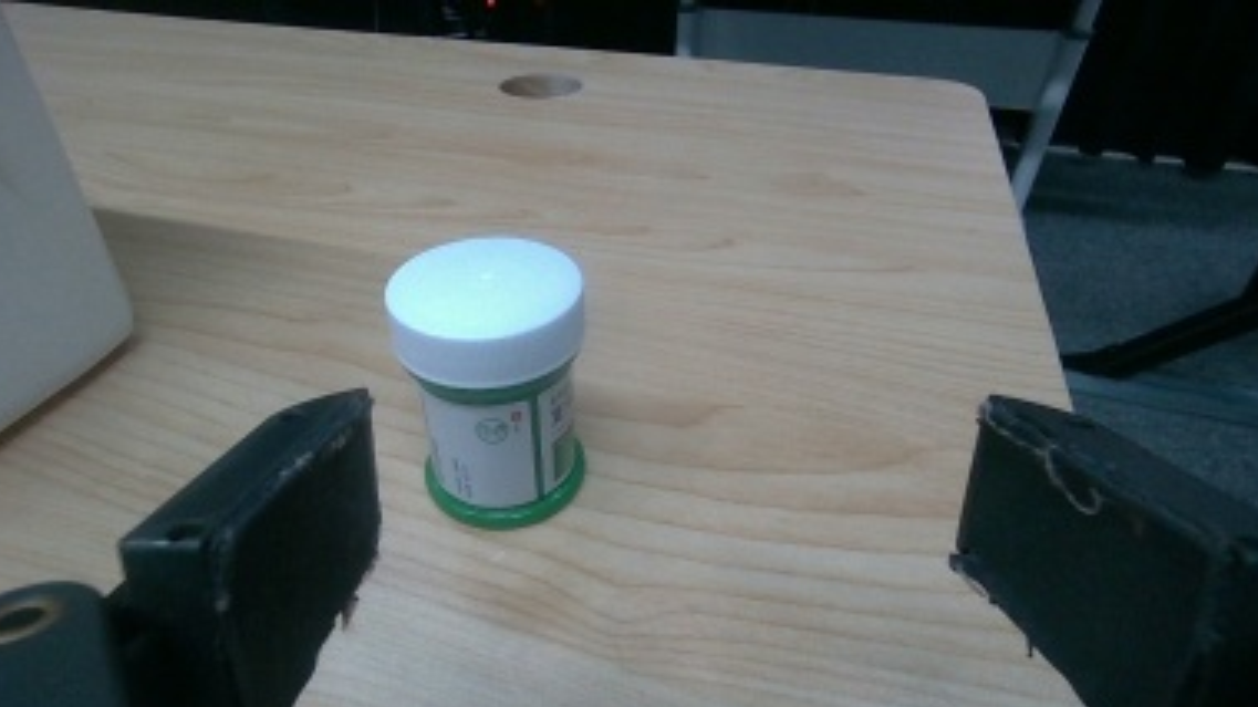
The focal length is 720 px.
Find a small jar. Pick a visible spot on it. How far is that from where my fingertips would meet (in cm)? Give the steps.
Where the fingertips would meet: at (652, 453), depth ≈ 11.2 cm
Small jar: at (486, 290), depth ≈ 14.4 cm
Ahead = object depth − fingertip depth = 14.4 − 11.2 = 3.2 cm
Right of the fingertips ≈ -3.1 cm
Down from the fingertips ≈ -3.0 cm
Total distance = √(ahead² + right² + down²) = √(3.2² + (-3.1)² + (-3.0)²) = 5.4 cm
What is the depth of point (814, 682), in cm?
13.7
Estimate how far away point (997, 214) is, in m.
0.29
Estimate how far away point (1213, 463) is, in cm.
103.9
